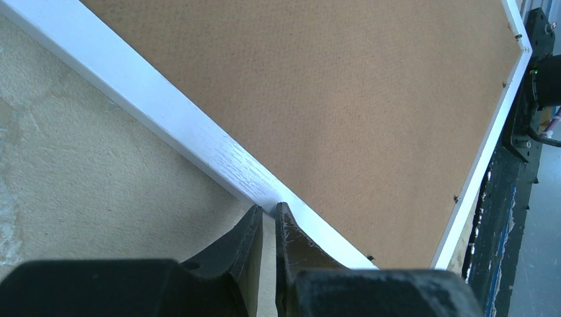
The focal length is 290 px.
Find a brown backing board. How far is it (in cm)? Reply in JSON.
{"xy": [349, 87], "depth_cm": 19.7}
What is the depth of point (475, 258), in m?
0.32
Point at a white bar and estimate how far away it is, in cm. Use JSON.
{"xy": [59, 22], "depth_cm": 11.2}
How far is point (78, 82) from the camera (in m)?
0.12
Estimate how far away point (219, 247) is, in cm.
8.6
